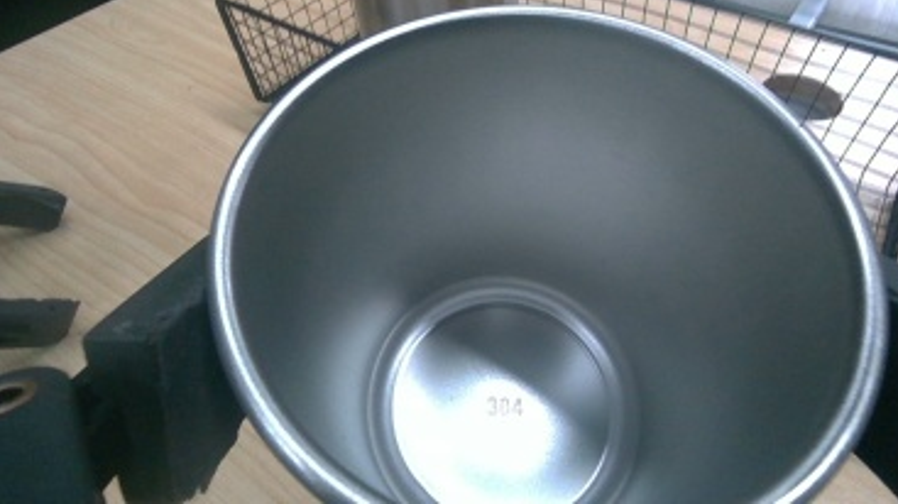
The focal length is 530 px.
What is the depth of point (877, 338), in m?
0.062
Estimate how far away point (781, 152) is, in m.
0.079
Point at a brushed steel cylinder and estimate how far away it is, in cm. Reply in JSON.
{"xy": [549, 297], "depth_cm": 12.1}
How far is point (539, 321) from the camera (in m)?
0.120
